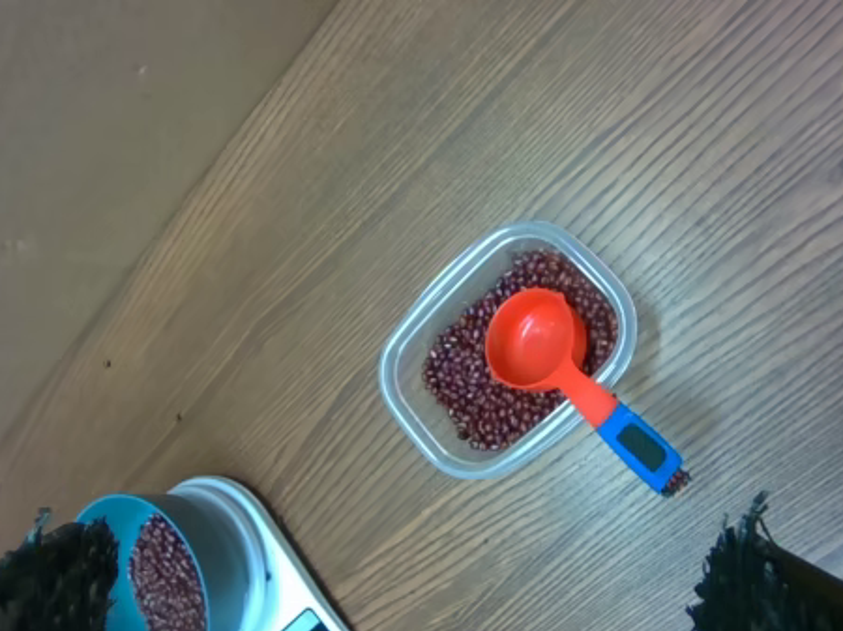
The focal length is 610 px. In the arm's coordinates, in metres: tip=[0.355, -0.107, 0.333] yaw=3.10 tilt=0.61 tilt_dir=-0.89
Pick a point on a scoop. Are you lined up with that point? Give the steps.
Scoop: pixel (536, 345)
Spot straight below the gripper: (617, 409)
Gap right in the image ≈ -0.054 m
Gap up in the image ≈ 0.035 m
Image right, in the arm's axes = (cos(yaw), sin(yaw)) = (cos(3.10), sin(3.10)) = (-0.999, 0.042)
Image up, in the arm's axes = (-sin(yaw), cos(yaw)) = (-0.042, -0.999)
Move = gap right × image right + gap up × image up = -0.054 × (-0.999, 0.042) + 0.035 × (-0.042, -0.999) = (0.052, -0.037) m
Target = tip + move = (0.355, -0.107) + (0.052, -0.037) = (0.407, -0.144) m
Length of the move = √(0.052² + (-0.037)²) = 0.064 m
Lined up (within 0.02 m)? 0.064 ≥ 0.02, so no
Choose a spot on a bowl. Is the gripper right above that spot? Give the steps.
Bowl: pixel (482, 263)
Spot straight below the gripper: (617, 409)
Gap right in the image ≈ -0.085 m
Gap up in the image ≈ 0.087 m
Image right, in the arm's axes = (cos(yaw), sin(yaw)) = (cos(3.10), sin(3.10)) = (-0.999, 0.042)
Image up, in the arm's axes = (-sin(yaw), cos(yaw)) = (-0.042, -0.999)
Move = gap right × image right + gap up × image up = -0.085 × (-0.999, 0.042) + 0.087 × (-0.042, -0.999) = (0.081, -0.090) m
Target = tip + move = (0.355, -0.107) + (0.081, -0.090) = (0.436, -0.197) m
Length of the move = √(0.081² + (-0.090)²) = 0.121 m
Lined up (within 0.02 m)? 0.121 ≥ 0.02, so no
